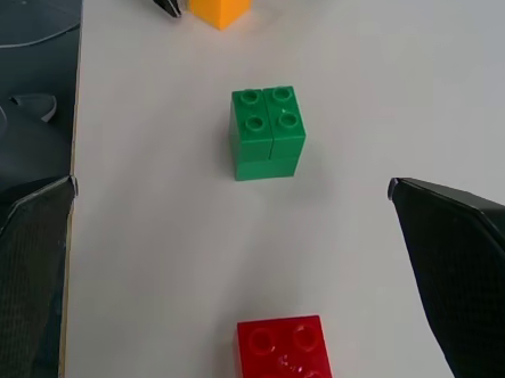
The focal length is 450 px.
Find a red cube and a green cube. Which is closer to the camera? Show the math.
Red cube: pixel (286, 363), depth ≈ 15.6 cm
Green cube: pixel (267, 131), depth ≈ 20.5 cm
Comparison: 15.6 < 20.5
Closer: red cube
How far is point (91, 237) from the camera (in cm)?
21.6
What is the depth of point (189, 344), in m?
0.190
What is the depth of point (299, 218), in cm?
22.2
